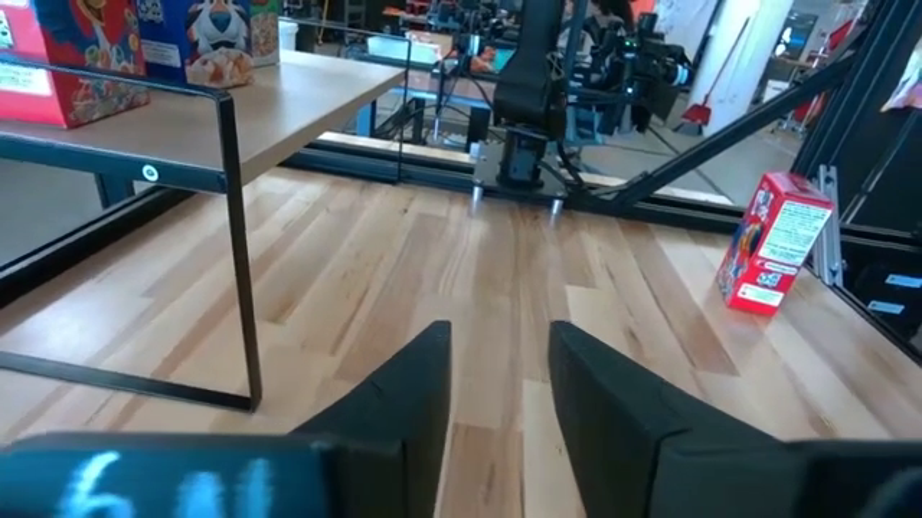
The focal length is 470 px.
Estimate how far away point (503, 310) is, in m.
0.41
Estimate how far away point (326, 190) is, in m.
0.58
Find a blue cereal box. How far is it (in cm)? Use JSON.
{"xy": [193, 29], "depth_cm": 29.6}
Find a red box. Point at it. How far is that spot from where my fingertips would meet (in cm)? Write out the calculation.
Where the fingertips would meet: pixel (507, 344), depth ≈ 11.0 cm
Red box: pixel (788, 210), depth ≈ 40.6 cm
Forward = object depth - fingertip depth = 40.6 - 11.0 = 29.6 cm
Right of the fingertips ≈ 27.5 cm
Down from the fingertips ≈ -6.5 cm
Total distance = √(forward² + right² + down²) = √(29.6² + 27.5² + (-6.5)²) = 40.9 cm
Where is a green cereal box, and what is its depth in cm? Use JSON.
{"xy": [264, 45], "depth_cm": 42.9}
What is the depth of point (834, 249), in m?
0.55
